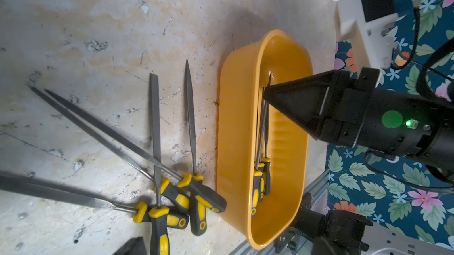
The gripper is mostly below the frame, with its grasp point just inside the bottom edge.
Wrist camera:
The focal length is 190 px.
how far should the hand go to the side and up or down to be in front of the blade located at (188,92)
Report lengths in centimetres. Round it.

5 cm to the left, then 4 cm up

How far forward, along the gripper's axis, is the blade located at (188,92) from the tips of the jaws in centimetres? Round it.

14 cm

